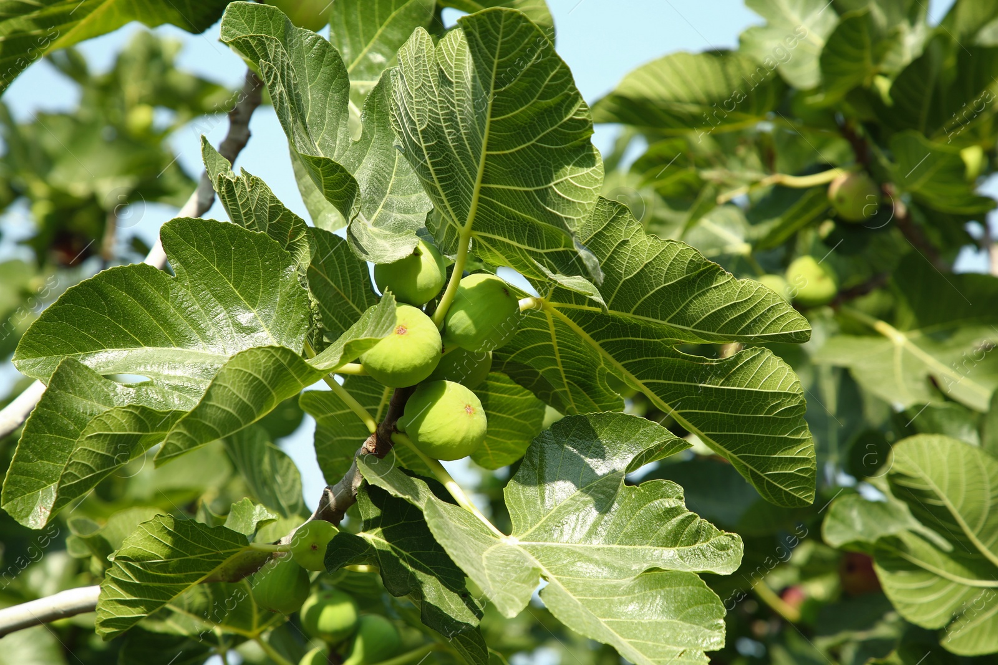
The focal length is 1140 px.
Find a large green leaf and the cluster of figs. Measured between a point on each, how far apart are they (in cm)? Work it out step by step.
Large green leaf: pixel (654, 364), depth ≈ 58.3 cm
Cluster of figs: pixel (440, 351), depth ≈ 54.5 cm
Gap in the image plane ≈ 10.8 cm
Depth gap = 58.3 - 54.5 = 3.8 cm
Straight-line distance = √(gap in the image plane² + depth gap²) = √(10.8² + 3.8²) = 11.4 cm
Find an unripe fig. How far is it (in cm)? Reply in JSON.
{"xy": [444, 420], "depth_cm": 54.3}
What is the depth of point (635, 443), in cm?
56.4
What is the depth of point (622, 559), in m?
0.541
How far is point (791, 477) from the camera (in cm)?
58.7
